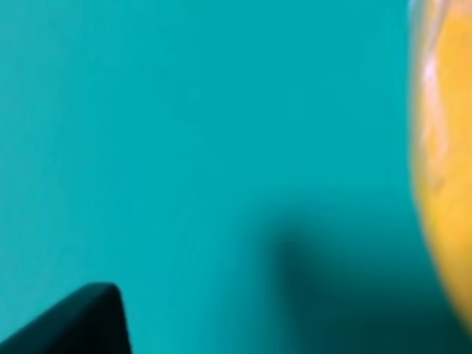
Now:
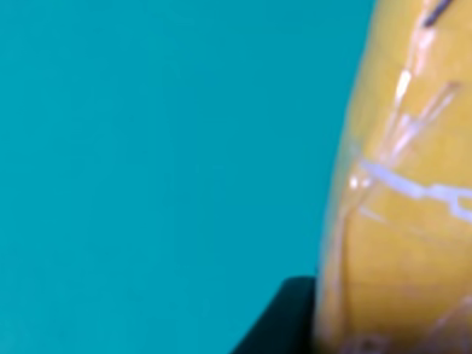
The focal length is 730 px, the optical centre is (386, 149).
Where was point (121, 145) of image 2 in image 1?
[31, 135]
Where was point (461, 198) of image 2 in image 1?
moved
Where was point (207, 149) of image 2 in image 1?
[153, 150]
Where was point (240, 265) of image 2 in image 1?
[181, 315]
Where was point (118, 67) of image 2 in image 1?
[41, 23]
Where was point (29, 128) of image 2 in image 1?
out of view
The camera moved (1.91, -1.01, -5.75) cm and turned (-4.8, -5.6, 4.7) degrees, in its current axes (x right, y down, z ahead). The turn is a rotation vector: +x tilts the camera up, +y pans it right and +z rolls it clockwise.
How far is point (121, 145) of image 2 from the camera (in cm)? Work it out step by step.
Same point in image 1: (31, 135)
Lens distortion: small
Without the rotation = (31, 135) rotated by (4.8, 5.6, -4.7) degrees = (112, 101)
Parallax in y = 101 - 145 = -44 px
Pixels from centre = 101 - 149 = -48 px
Depth = (focal length · move down - pixels from centre · move ahead) / parallax = (730 · (-1.01) - (-48) · (-5.75)) / (-44) = (-737.3 - 276) / (-44) = -1013.3 / (-44) = 23.0 cm
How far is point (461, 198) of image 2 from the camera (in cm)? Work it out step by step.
Same point in image 1: it moved, so can't triangulate
Estimated depth ≈ 8.2 cm
